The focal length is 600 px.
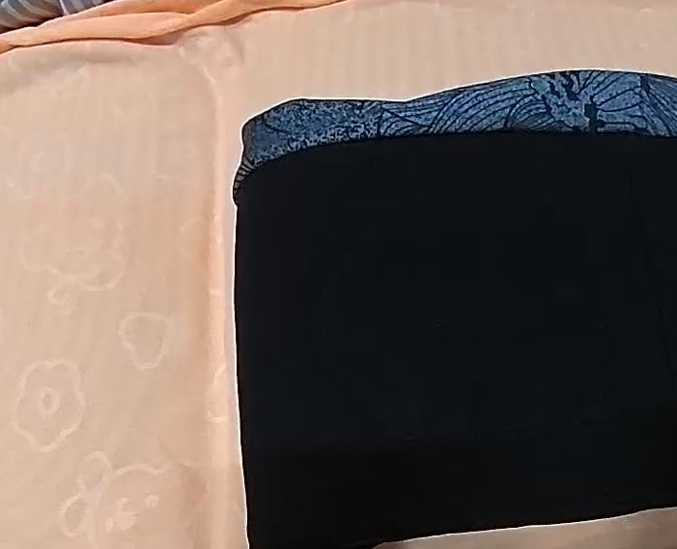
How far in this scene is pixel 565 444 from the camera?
19.7cm

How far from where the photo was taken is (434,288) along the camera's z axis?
0.735 feet

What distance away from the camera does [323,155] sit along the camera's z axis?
255 millimetres

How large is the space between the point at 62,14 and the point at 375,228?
0.346 m

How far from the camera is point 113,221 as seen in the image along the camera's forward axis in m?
0.352

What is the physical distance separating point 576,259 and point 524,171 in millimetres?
44

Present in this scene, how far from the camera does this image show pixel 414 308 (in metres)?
0.222

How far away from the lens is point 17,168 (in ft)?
1.223

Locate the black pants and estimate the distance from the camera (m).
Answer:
(541,329), 0.213 m

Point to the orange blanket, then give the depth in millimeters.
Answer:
(5,350), 318 millimeters

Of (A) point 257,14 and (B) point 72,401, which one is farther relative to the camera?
(A) point 257,14

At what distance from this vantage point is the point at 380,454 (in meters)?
0.205

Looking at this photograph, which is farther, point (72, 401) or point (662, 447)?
point (72, 401)

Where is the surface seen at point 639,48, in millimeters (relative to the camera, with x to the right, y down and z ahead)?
(204, -170, 358)

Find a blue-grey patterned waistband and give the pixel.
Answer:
(518, 110)

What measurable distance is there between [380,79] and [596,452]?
26.9 cm

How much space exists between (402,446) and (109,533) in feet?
0.581

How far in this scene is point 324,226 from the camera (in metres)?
0.241

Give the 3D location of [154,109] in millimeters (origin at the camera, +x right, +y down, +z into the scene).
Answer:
(-126, -119, 387)
